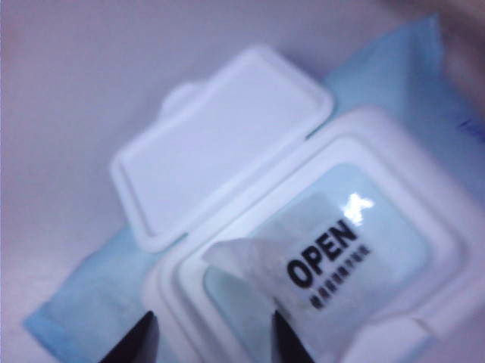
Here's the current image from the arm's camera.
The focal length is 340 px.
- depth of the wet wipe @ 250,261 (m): 0.13
